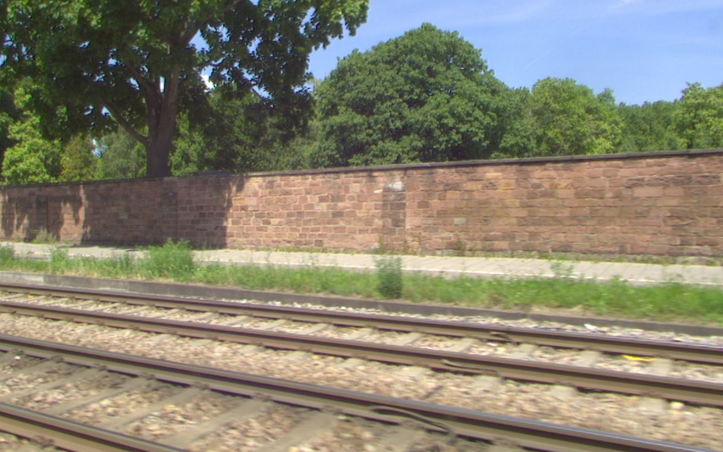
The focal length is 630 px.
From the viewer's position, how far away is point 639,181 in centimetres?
1282

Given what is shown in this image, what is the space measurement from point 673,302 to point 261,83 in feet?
54.2

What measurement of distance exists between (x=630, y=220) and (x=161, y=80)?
14.1 metres

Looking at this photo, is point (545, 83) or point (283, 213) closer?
point (283, 213)

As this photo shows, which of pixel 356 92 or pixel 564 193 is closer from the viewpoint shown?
pixel 564 193

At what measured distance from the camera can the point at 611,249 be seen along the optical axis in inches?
516

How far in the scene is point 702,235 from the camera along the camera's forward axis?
12.4 meters

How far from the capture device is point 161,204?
18721 mm

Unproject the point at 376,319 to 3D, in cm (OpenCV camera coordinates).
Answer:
(17, 112, 796)

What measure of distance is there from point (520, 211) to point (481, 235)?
0.97m

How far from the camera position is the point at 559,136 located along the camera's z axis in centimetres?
7073

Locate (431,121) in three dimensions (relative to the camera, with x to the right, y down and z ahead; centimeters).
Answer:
(558, -824, 5249)

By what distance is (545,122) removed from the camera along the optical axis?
74922 millimetres

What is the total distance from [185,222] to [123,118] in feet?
14.4

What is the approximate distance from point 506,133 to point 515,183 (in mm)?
45354

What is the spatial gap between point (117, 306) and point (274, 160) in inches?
2629

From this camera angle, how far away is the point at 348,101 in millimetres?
56767

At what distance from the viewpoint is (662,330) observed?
287 inches

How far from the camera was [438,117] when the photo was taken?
5304 cm

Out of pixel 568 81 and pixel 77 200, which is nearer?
pixel 77 200

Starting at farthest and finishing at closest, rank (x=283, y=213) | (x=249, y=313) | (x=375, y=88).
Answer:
(x=375, y=88) → (x=283, y=213) → (x=249, y=313)

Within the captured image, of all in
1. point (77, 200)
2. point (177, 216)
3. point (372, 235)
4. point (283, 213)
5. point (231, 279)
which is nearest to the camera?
point (231, 279)

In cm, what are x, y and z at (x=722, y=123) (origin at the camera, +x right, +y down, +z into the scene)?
(3535, -978, 6553)
